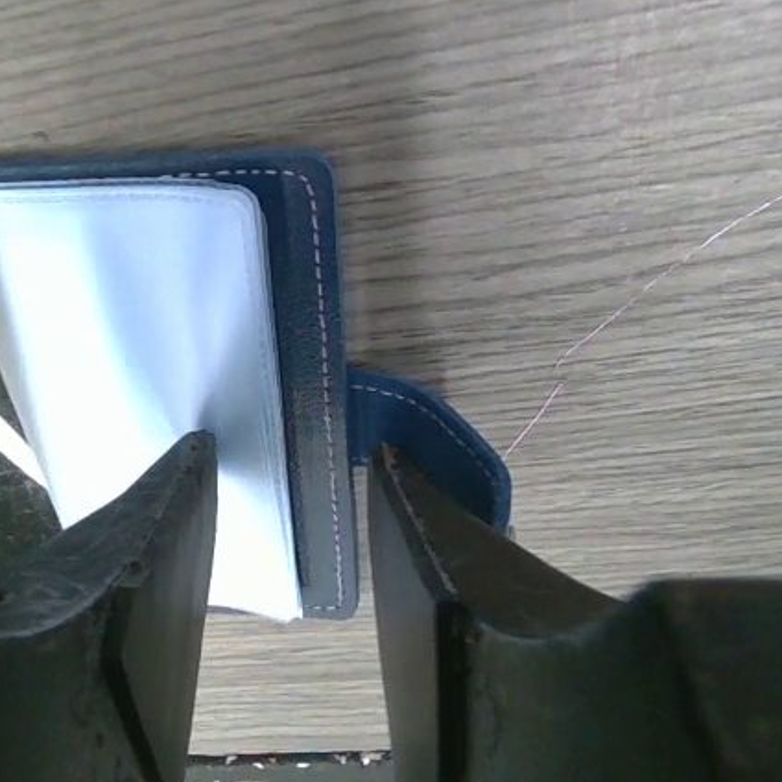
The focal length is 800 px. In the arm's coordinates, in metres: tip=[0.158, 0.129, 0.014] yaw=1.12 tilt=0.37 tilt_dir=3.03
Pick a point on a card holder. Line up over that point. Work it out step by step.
Card holder: at (353, 408)
Going straight down, the gripper lands at: (293, 450)
Gap right in the picture ≈ 0.011 m
Gap up in the picture ≈ 0.009 m
Picture right, in the arm's axes = (cos(yaw), sin(yaw)) = (cos(1.12), sin(1.12)) = (0.436, 0.900)
Picture up, in the arm's axes = (-sin(yaw), cos(yaw)) = (-0.900, 0.436)
Move = gap right × picture right + gap up × picture up = 0.011 × (0.436, 0.900) + 0.009 × (-0.900, 0.436) = (-0.003, 0.014) m
Target = tip + move = (0.158, 0.129) + (-0.003, 0.014) = (0.155, 0.143) m
Length of the move = √((-0.003)² + 0.014²) = 0.014 m
Already lined up (within 0.02 m)? 0.014 < 0.02, so yes
